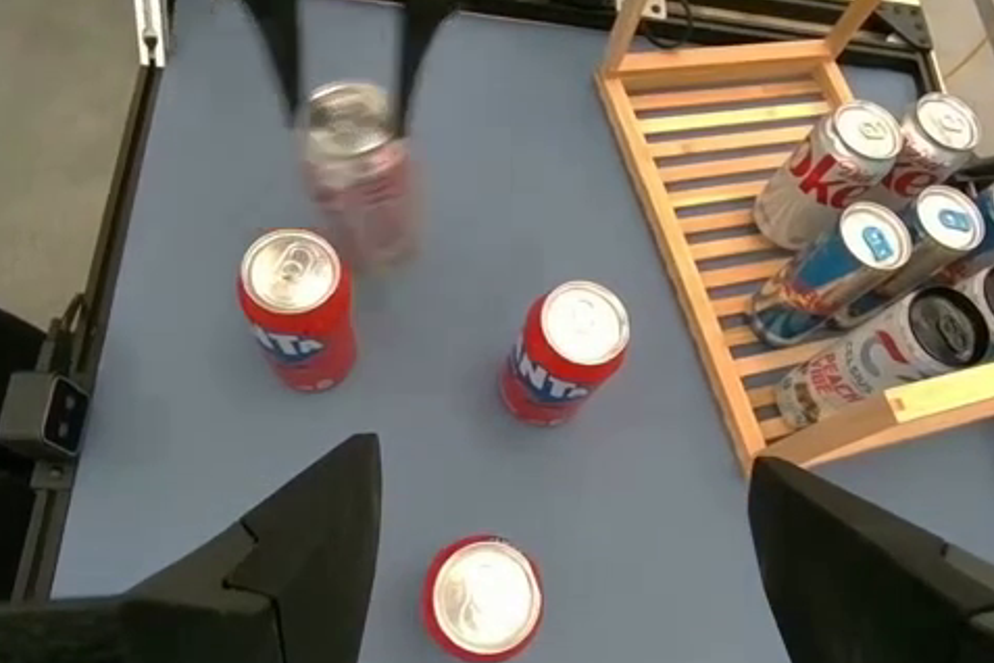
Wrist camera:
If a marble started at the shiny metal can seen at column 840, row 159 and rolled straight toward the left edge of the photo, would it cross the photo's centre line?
yes

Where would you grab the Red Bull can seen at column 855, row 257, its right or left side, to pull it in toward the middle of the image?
left

